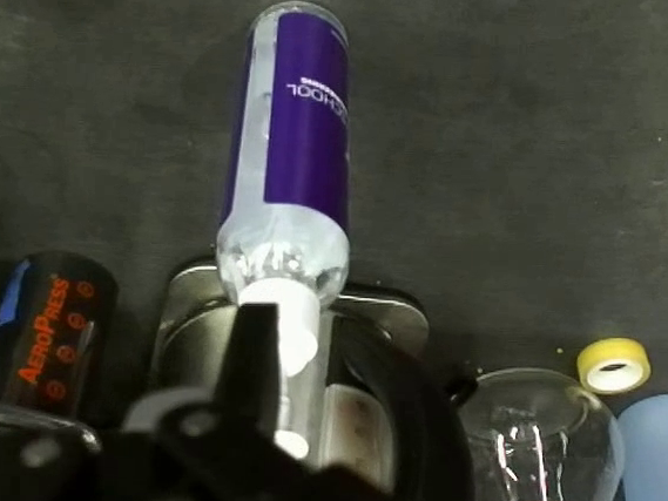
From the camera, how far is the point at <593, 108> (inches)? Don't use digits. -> seventeen inches
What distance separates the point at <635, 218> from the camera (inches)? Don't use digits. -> nineteen inches
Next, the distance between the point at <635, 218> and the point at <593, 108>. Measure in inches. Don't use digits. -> three inches
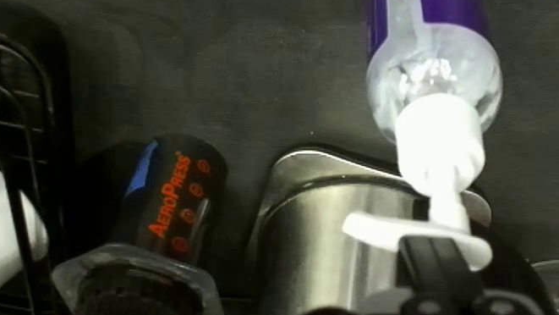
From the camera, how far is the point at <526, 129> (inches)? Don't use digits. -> sixteen inches
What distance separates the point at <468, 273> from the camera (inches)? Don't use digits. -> six inches
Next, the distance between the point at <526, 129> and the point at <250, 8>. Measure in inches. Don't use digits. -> seven inches
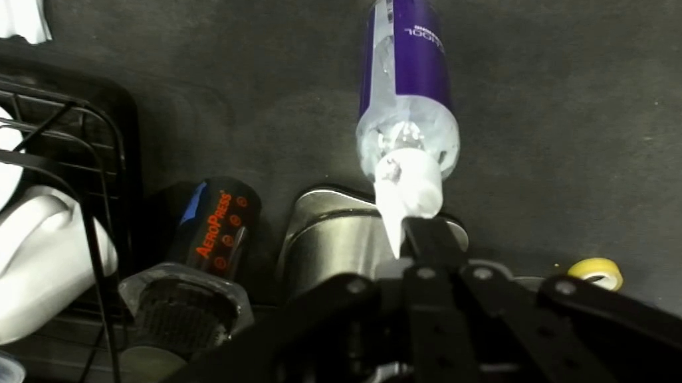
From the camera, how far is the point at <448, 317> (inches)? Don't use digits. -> four inches
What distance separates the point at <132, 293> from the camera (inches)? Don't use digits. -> fourteen inches
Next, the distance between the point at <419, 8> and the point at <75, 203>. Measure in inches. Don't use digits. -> eleven inches
